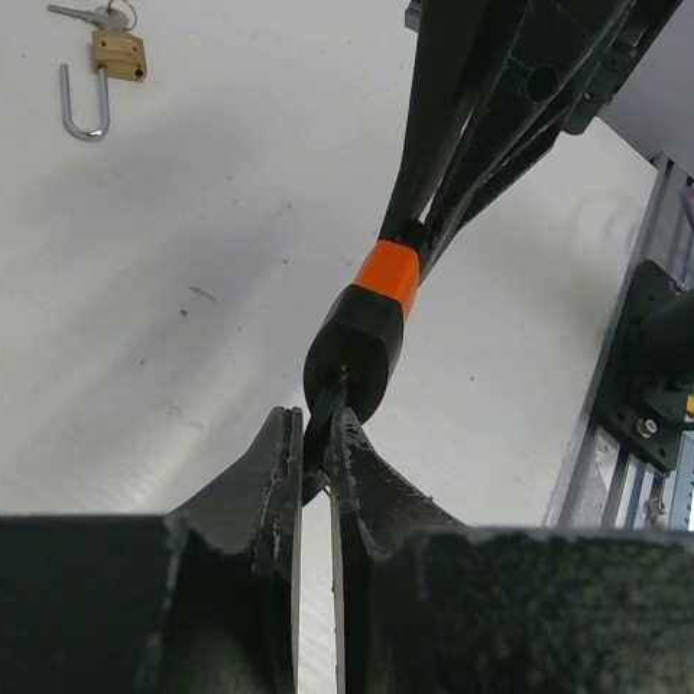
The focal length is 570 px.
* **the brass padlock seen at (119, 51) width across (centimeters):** 3
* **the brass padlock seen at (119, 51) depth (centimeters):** 33
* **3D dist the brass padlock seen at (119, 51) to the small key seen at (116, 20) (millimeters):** 37
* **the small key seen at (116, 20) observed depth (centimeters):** 35
